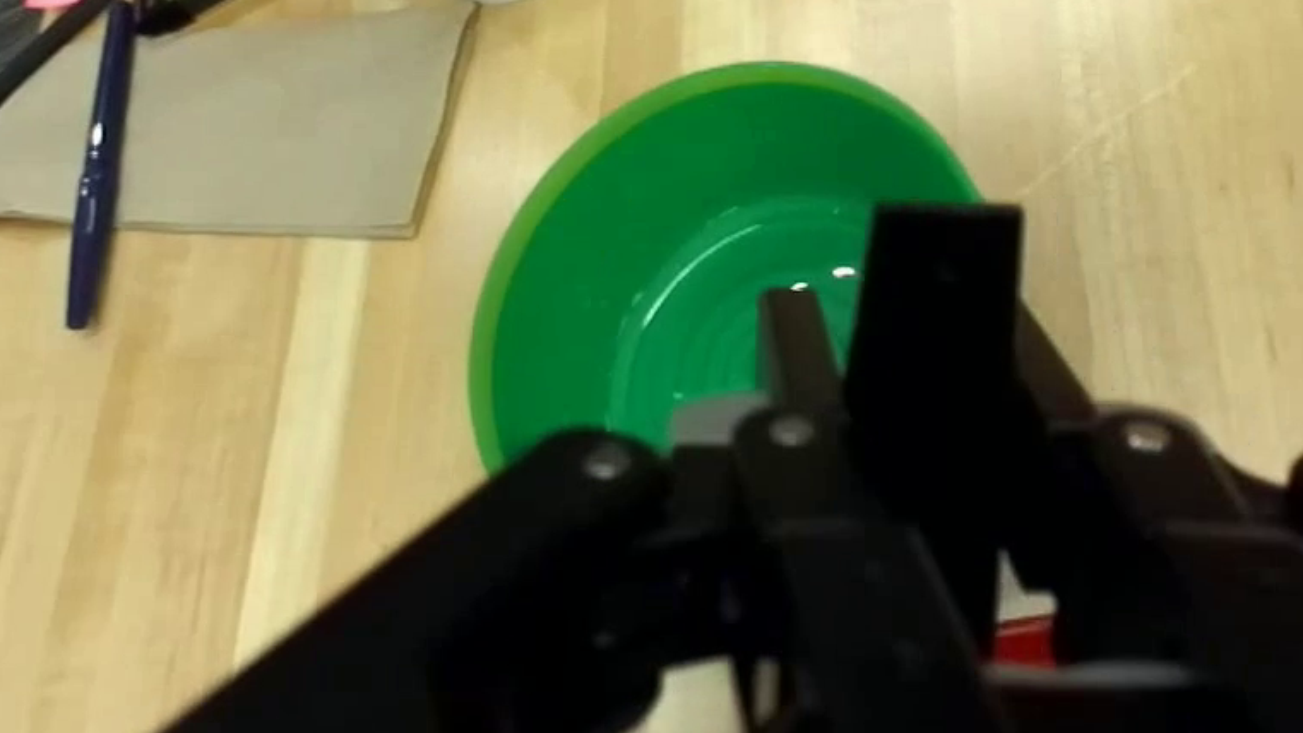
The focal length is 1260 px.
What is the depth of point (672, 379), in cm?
31.6
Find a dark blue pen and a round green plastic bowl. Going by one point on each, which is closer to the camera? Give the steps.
Dark blue pen: at (113, 79), depth: about 48.6 cm
Round green plastic bowl: at (699, 208), depth: about 31.3 cm
Compare the depths: 31.3 < 48.6
Answer: round green plastic bowl
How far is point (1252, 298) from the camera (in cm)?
27.3
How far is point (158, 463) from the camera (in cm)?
41.0
